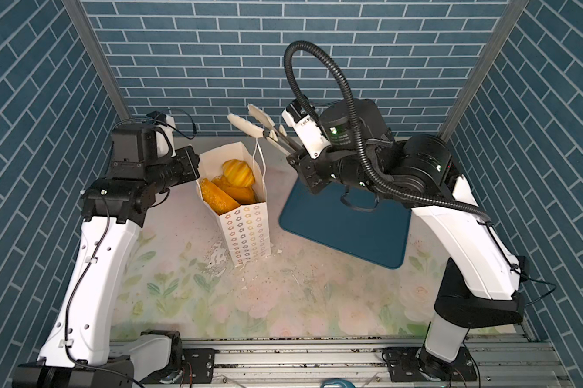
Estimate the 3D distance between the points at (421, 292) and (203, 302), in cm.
59.0
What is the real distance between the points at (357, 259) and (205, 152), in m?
0.53
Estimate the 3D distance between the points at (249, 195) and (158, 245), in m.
0.33
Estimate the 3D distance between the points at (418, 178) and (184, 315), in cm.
72.1
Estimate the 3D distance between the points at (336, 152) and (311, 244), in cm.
59.6
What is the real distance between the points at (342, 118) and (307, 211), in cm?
67.7
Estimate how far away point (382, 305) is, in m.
0.85
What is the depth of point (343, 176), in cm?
45.4
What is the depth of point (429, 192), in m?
0.37
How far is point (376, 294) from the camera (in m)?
0.87
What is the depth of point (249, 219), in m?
0.76
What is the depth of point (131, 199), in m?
0.46
